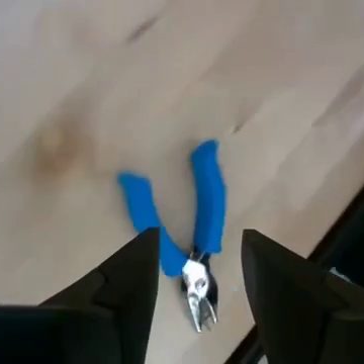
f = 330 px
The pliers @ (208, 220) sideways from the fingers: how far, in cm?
1.7 centimeters to the right
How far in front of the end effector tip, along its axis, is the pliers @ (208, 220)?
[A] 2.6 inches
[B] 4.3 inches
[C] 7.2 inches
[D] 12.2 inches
[B]
